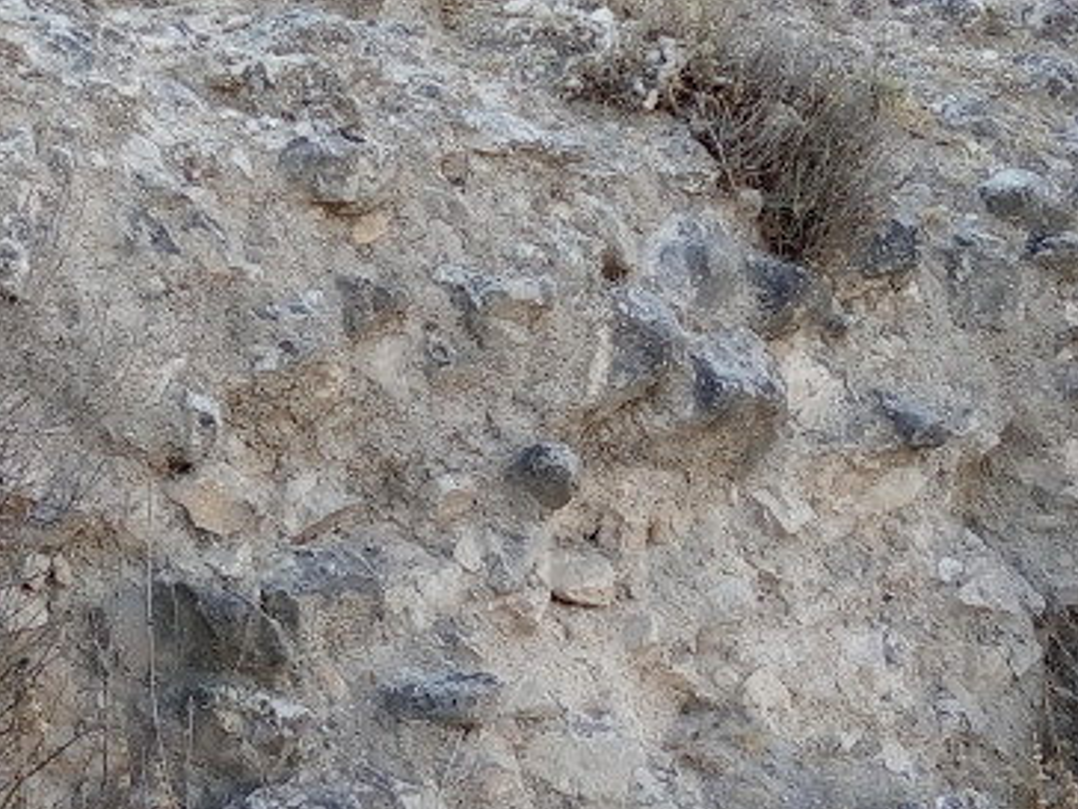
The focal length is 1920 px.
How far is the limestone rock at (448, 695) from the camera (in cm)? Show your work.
Endpoints: (380, 692), (499, 701)
Real size: about 21.1 cm
Apparent size = sqrt((499 - 380)^2 + (701 - 692)^2) = 119 px
Depth = focal length * real size / apparent size = 1920 * 21.1 / 119 = 340.4 cm
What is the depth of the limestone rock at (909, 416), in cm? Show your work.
Endpoints: (871, 397), (958, 428)
Real size: about 20.4 cm
Apparent size = sqrt((958 - 871)^2 + (428 - 397)^2) = 92 px
Depth = focal length * real size / apparent size = 1920 * 20.4 / 92 = 425.7 cm
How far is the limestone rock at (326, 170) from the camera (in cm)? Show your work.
Endpoints: (279, 170), (386, 170)
Real size: about 21.9 cm
Apparent size = 386 - 279 = 107 px
Depth = focal length * real size / apparent size = 1920 * 21.9 / 107 = 393.0 cm
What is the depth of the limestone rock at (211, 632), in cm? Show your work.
Endpoints: (149, 622), (288, 639)
Real size: about 24.4 cm
Apparent size = sqrt((288 - 149)^2 + (639 - 622)^2) = 140 px
Depth = focal length * real size / apparent size = 1920 * 24.4 / 140 = 334.6 cm
